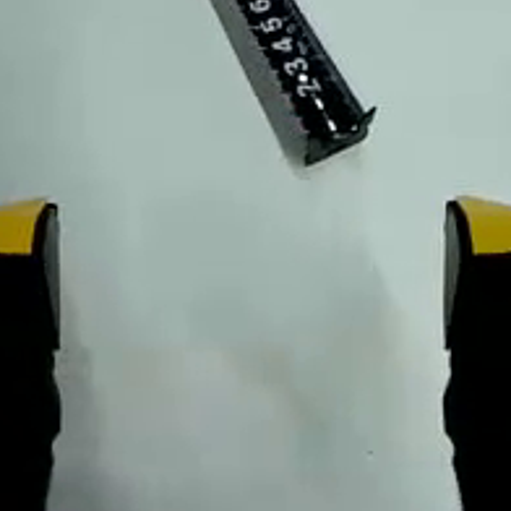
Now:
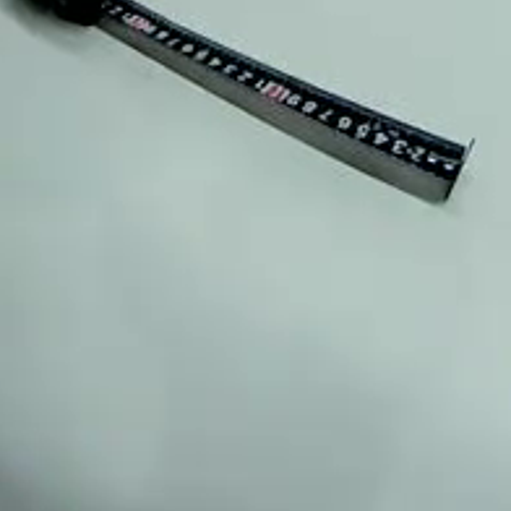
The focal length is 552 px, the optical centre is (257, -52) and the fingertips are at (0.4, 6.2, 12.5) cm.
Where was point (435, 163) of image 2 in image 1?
[319, 112]
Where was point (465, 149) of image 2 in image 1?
[364, 117]
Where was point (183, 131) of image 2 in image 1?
out of view
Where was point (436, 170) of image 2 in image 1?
[312, 123]
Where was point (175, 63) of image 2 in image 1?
out of view
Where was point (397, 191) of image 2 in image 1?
[266, 123]
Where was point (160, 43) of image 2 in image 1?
out of view
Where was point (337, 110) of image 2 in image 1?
out of view
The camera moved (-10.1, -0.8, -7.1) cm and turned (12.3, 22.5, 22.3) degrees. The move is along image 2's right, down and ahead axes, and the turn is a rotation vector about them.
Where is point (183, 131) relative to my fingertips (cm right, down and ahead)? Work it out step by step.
Same point in image 1: out of view, so can't triangulate
Depth by eye: about 27.0 cm
Right of the camera: about -3.8 cm
Down from the camera: about 9.4 cm
From the fingertips = (right, down, depth) - fingertips = (-3.8, 9.4, 27.0) - (0.4, 6.2, 12.5) = (-4.2, 3.2, 14.5) cm
Between the fingers? no
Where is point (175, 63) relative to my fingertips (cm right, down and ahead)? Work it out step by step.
Same point in image 1: out of view, so can't triangulate
Depth by eye: about 30.1 cm
Right of the camera = (x - centre x) * depth / focal length = (175 - 257) * 30.1 / 552 = -4.5 cm
Down from the camera = (y - centre y) * depth / focal length = (63 - (-52)) * 30.1 / 552 = 6.3 cm
From the fingertips = (right, down, depth) - fingertips = (-4.5, 6.3, 30.1) - (0.4, 6.2, 12.5) = (-4.9, 0.1, 17.6) cm
Between the fingers? no
